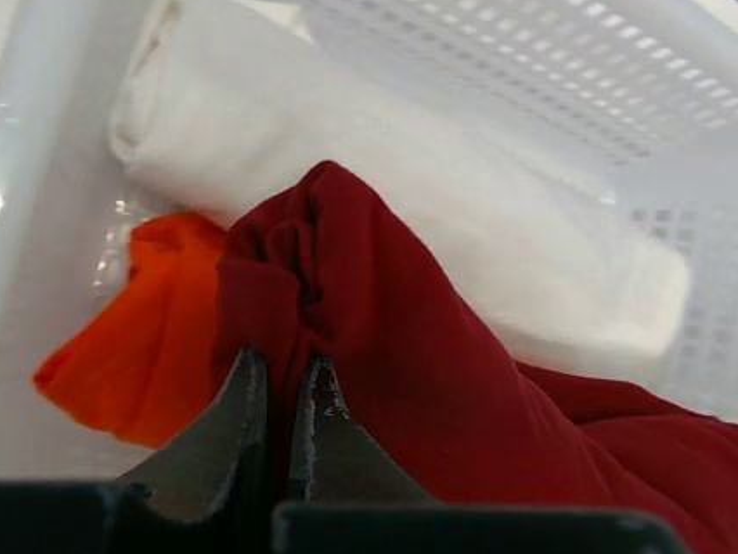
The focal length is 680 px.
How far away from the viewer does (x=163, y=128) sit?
0.228 m

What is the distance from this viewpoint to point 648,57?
30.4 cm

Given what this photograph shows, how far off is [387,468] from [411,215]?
19.0 centimetres

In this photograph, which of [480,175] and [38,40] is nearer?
[38,40]

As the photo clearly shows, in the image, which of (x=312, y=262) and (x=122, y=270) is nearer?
(x=312, y=262)

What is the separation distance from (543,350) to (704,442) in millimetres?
77

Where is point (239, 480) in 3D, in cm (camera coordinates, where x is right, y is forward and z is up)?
(-1.5, 7.9, -2.4)

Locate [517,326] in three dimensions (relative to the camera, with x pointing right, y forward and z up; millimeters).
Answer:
(64, 302, -22)

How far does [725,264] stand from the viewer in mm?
356

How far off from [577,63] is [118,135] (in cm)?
20.5

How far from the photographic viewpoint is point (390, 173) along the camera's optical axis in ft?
0.859

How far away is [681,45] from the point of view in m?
0.295

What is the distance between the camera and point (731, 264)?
353mm

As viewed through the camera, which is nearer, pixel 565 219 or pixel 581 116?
pixel 565 219

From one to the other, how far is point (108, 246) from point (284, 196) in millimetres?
132

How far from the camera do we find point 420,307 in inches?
6.42

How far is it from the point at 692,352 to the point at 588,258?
0.308 feet

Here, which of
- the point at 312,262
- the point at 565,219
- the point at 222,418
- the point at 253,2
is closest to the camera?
the point at 222,418

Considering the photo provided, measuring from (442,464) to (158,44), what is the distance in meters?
0.171

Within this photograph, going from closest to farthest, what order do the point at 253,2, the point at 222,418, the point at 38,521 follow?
1. the point at 38,521
2. the point at 222,418
3. the point at 253,2

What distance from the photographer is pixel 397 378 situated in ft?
0.527

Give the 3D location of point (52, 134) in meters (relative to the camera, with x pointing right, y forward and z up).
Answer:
(-0.082, 0.171, 0.037)

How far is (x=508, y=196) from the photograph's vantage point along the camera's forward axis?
0.938ft
